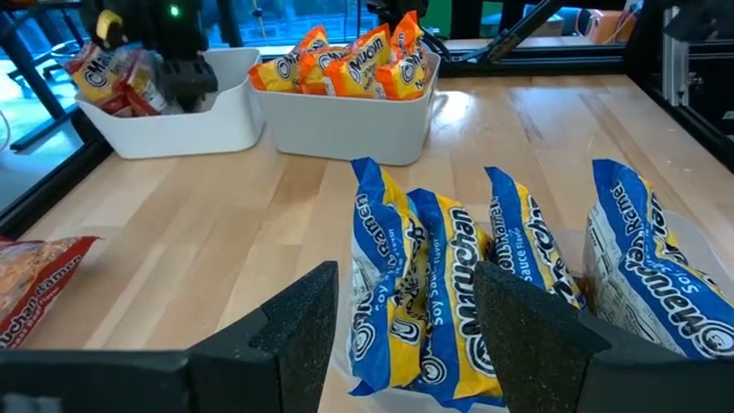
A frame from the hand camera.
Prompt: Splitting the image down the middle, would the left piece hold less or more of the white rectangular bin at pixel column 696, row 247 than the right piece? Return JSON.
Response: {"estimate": "less"}

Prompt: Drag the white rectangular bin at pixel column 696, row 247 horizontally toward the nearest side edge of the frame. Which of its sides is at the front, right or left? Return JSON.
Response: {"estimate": "right"}

